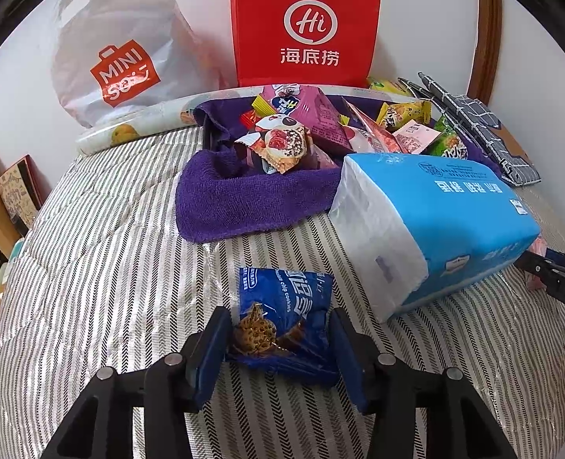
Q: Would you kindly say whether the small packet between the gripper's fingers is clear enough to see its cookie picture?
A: Yes, it's reasonably clear
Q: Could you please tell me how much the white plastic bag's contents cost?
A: Sorry, the photo can't tell me that
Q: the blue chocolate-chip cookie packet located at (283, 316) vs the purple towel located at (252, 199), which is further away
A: the purple towel
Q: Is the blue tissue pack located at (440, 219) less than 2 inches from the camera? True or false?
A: false
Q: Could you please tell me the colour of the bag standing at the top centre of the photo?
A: Red
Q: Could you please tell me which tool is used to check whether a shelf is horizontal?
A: A spirit level
